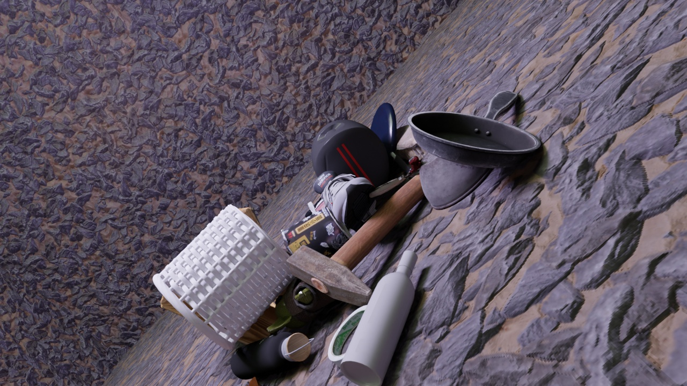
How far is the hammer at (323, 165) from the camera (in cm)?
141.3
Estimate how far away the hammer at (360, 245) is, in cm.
83.3
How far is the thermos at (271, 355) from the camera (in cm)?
83.3
